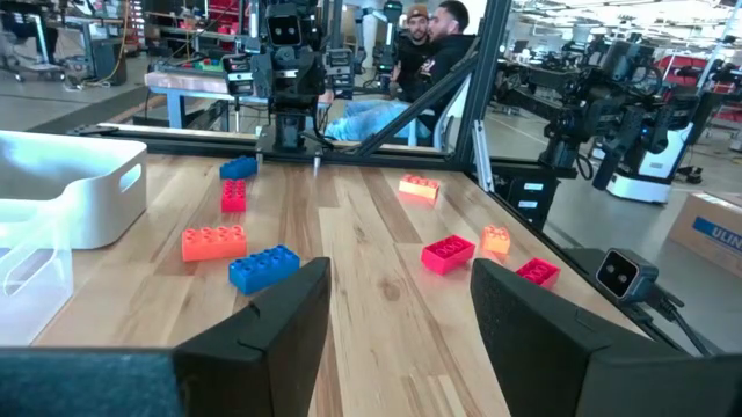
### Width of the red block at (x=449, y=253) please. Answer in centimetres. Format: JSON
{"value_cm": 3.6}

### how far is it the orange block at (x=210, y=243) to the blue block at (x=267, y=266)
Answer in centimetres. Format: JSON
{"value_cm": 7.7}

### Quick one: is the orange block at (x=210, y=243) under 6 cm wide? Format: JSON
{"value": true}

